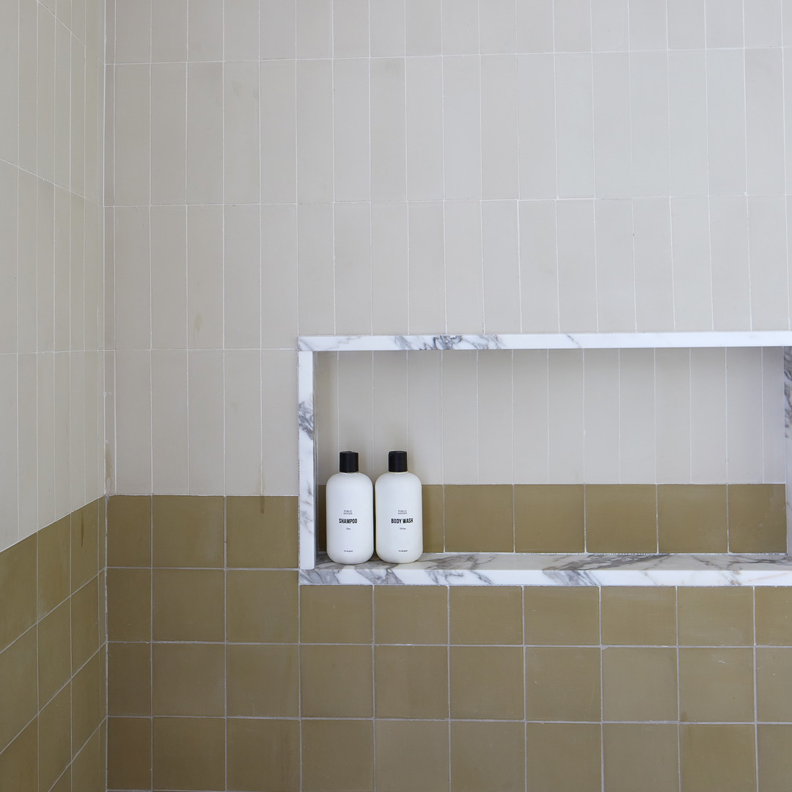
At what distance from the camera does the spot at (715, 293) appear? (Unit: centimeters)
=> 157 cm
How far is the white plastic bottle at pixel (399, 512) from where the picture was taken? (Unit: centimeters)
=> 158 cm
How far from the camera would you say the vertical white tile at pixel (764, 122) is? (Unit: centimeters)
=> 157 cm
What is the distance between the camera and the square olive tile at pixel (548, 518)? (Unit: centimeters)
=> 162 cm
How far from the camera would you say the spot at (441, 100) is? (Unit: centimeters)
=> 159 cm
